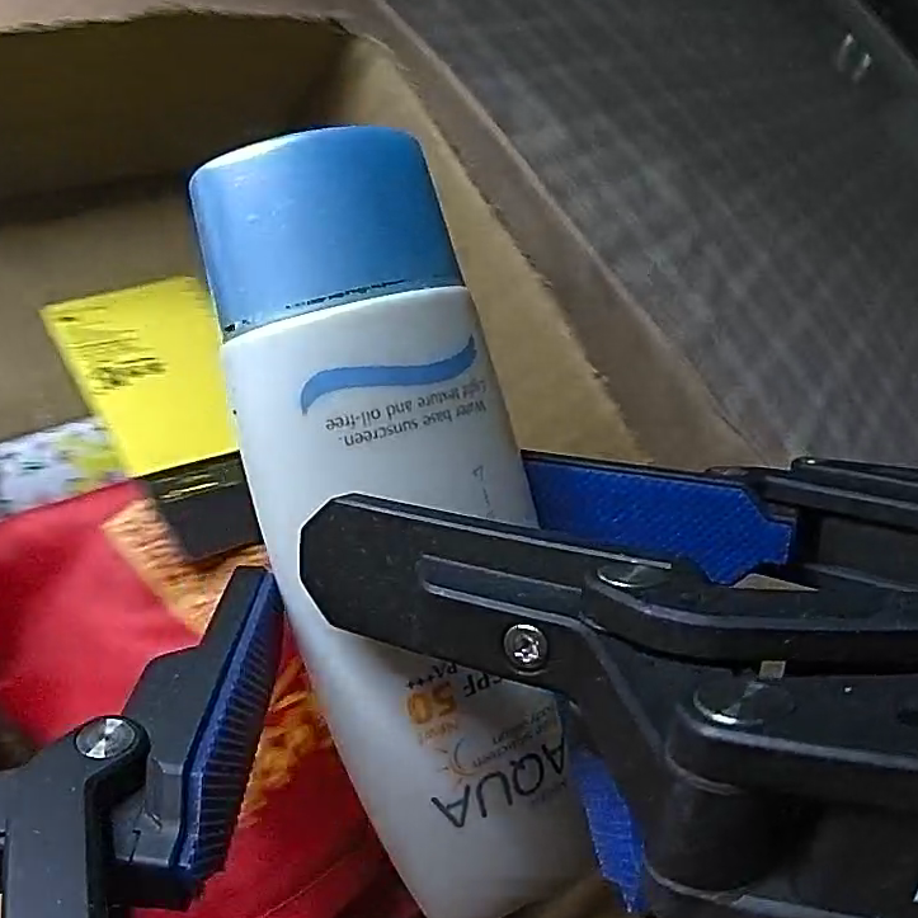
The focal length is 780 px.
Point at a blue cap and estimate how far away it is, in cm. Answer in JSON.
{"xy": [314, 219], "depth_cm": 11.4}
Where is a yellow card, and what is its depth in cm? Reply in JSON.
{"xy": [137, 351], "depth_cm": 18.2}
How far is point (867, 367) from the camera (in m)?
0.436
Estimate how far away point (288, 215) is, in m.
0.114
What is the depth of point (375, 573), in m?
0.099
